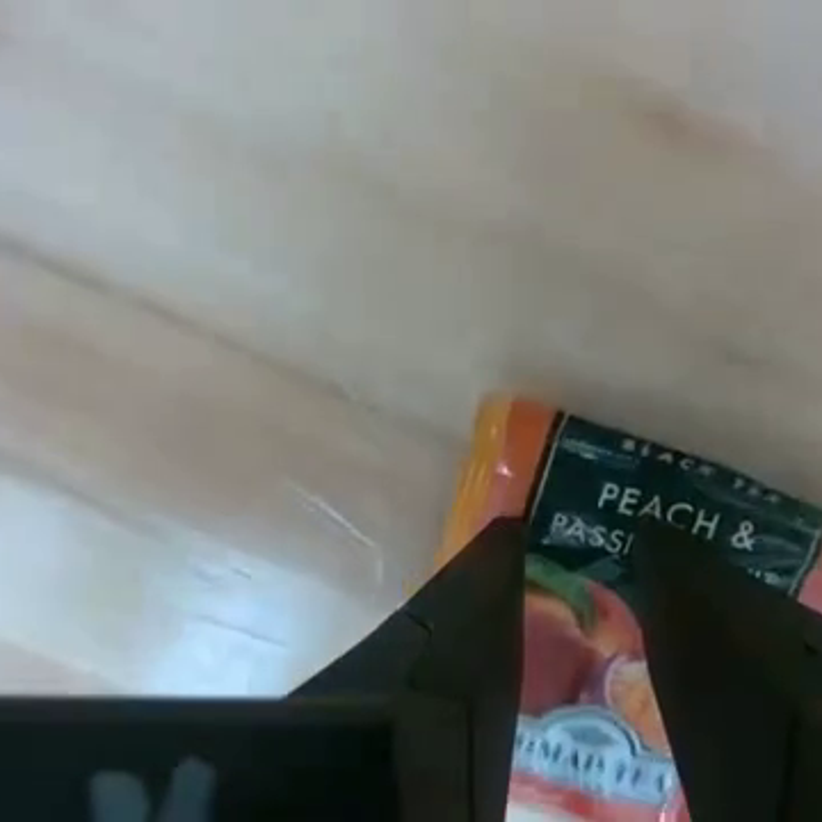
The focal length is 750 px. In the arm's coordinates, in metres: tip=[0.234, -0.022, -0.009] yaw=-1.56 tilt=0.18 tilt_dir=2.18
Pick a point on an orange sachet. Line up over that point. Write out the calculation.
Orange sachet: at (560, 649)
Where the gripper would land: (582, 542)
Offset right in the image ≈ -0.002 m
Offset up in the image ≈ -0.015 m
Image right, in the arm's axes = (cos(yaw), sin(yaw)) = (cos(-1.56), sin(-1.56)) = (0.011, -1.000)
Image up, in the arm's axes = (-sin(yaw), cos(yaw)) = (1.000, 0.011)
Move = offset right × image right + offset up × image up = -0.002 × (0.011, -1.000) + (-0.015) × (1.000, 0.011) = (-0.015, 0.002) m
New position = tip + move = (0.234, -0.022) + (-0.015, 0.002) = (0.219, -0.020) m
Length of the move = √((-0.015)² + 0.002²) = 0.015 m
Already lined up (within 0.02 m)? 0.015 < 0.02, so yes
